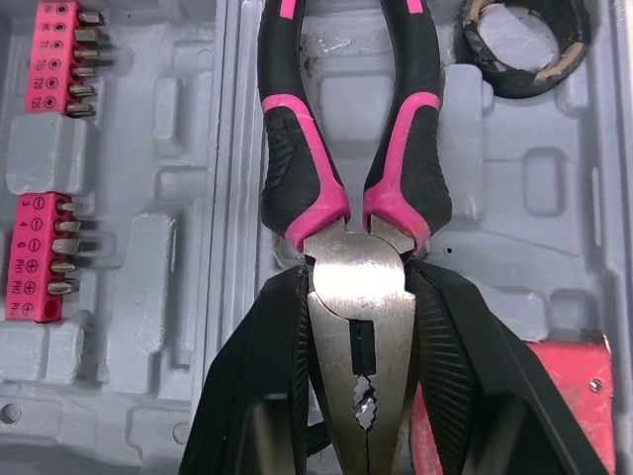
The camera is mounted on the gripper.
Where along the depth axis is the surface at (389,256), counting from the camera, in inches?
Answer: 3.4 inches
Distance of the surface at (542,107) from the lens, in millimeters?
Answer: 129 millimeters
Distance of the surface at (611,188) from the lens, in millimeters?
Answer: 119 millimeters
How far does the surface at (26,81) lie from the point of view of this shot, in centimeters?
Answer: 15.8 centimeters
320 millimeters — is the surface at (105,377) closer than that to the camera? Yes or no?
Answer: yes
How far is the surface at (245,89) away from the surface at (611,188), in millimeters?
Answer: 125 millimeters
